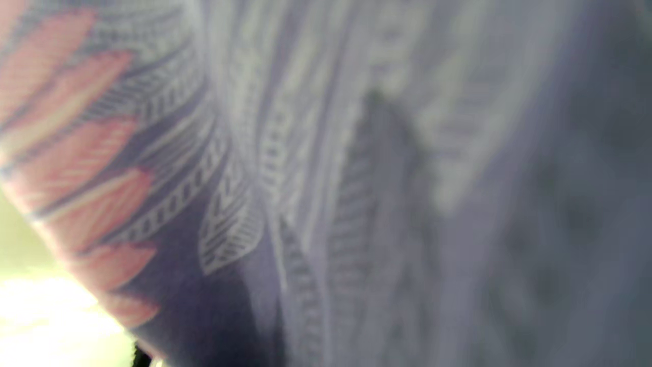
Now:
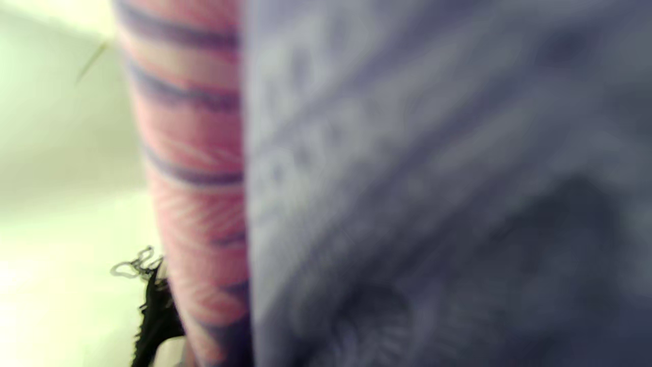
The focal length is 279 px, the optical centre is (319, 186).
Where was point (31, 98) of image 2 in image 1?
out of view
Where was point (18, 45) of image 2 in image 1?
out of view
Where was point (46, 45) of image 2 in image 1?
out of view
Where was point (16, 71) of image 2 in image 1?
out of view
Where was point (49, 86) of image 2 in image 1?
out of view
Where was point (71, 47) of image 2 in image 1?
out of view
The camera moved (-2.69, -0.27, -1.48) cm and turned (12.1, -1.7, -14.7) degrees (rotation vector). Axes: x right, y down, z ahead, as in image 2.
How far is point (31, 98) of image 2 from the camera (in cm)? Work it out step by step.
Match in image 1: out of view, so can't triangulate
Depth ≈ 44.3 cm
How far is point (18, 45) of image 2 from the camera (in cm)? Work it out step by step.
Match in image 1: out of view, so can't triangulate
Depth ≈ 42.4 cm
